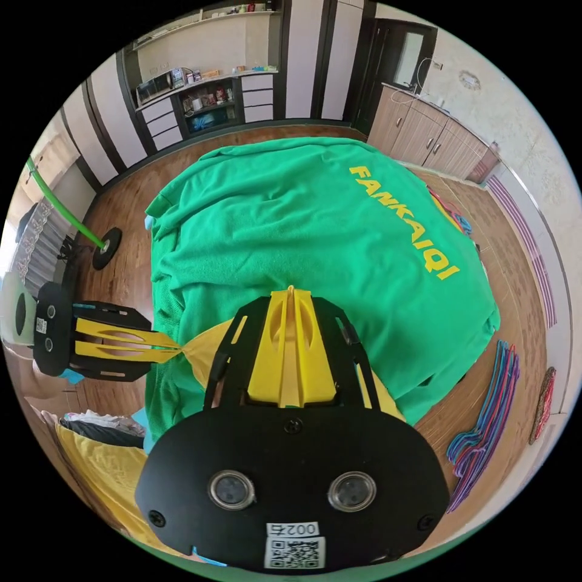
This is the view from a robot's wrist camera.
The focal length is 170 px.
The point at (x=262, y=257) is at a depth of 8 in.
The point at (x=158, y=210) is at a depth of 10 in.
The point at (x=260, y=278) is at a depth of 8 in.
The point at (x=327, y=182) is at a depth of 11 in.
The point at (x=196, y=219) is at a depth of 9 in.
